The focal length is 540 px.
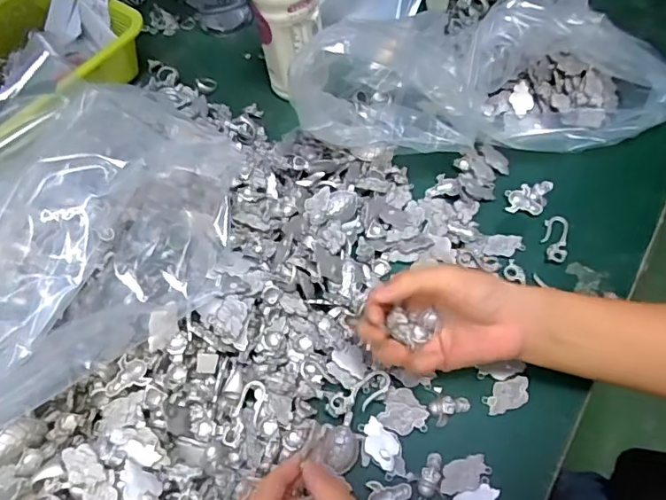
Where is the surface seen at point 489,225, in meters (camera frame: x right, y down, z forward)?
(0.145, -0.023, 0.503)

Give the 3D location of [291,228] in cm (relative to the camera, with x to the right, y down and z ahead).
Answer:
(-3.6, -1.9, 47.3)

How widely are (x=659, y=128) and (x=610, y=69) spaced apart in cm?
7.5

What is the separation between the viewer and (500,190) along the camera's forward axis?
1.713 feet

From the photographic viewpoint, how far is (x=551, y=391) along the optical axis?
0.415 meters

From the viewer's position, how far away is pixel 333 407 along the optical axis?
1.348 feet

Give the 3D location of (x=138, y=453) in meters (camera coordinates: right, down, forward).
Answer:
(-0.134, 0.140, 0.375)

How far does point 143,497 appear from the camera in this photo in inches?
14.25

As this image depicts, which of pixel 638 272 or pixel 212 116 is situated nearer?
pixel 638 272

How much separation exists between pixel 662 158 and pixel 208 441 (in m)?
0.490

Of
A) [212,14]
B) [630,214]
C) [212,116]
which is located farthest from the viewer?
[212,14]

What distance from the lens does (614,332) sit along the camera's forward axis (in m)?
0.375

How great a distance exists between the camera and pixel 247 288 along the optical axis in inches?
16.78

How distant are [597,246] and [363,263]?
21.0 cm

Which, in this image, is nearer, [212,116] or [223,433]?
[223,433]

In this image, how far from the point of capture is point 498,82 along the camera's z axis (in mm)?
580

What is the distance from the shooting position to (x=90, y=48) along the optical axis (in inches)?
25.06

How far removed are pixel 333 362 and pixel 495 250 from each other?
179mm

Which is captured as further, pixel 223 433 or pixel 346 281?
pixel 346 281

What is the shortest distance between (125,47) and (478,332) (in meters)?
0.499

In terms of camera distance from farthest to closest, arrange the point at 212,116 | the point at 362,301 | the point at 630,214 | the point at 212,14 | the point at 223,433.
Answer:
the point at 212,14 > the point at 212,116 > the point at 630,214 > the point at 362,301 > the point at 223,433

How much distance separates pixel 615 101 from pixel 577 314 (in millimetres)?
304

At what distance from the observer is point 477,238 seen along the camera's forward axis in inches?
19.40
